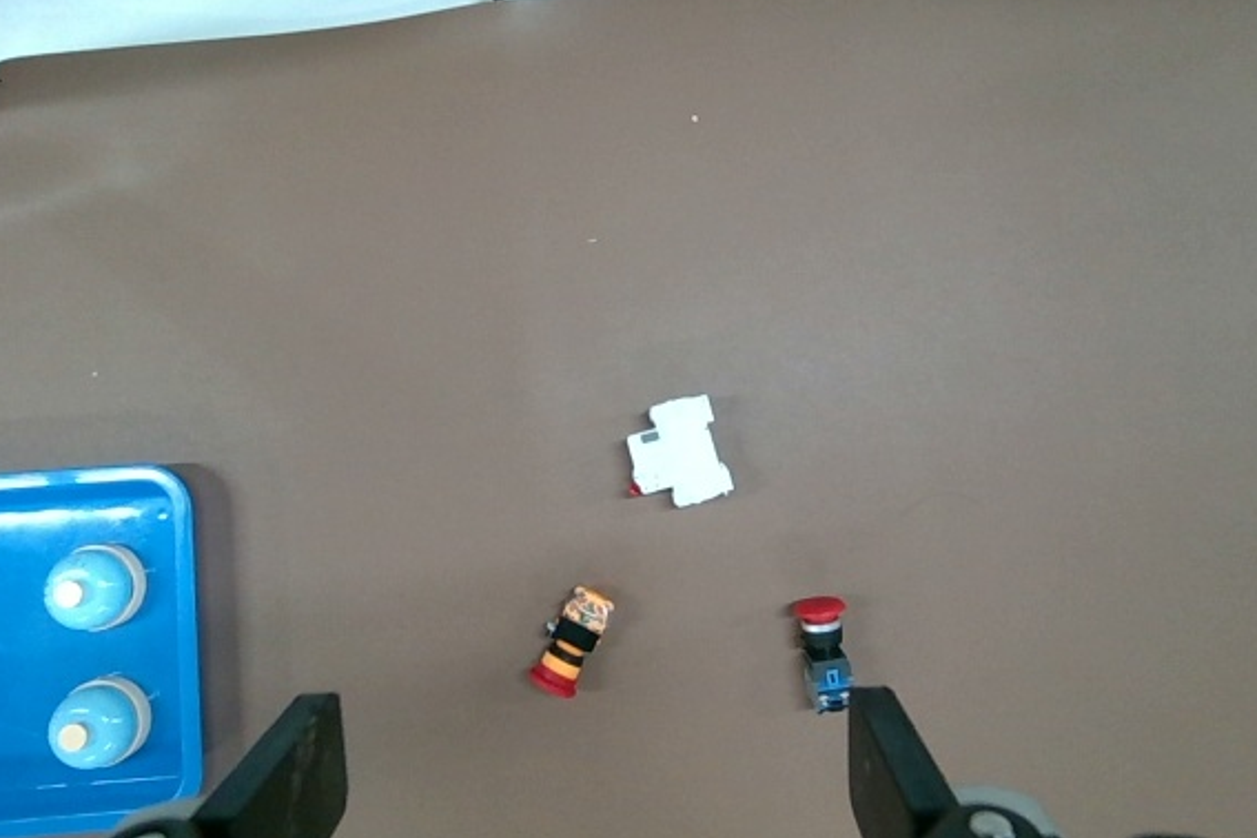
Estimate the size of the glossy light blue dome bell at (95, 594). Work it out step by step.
Real size ≈ 6.1 cm
Edges: (95, 546), (95, 630)
Apparent size = 630 - 546 = 84 px
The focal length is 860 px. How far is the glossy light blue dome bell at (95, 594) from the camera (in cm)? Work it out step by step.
Distance from the camera = focal length * real size / apparent size = 860 * 6.1 / 84 = 62.5 cm
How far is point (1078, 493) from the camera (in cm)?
66.2
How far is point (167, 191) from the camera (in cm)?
67.7
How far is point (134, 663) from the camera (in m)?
0.648
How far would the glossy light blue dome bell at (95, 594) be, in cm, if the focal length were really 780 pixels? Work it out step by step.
Distance from the camera = focal length * real size / apparent size = 780 * 6.1 / 84 = 56.6 cm
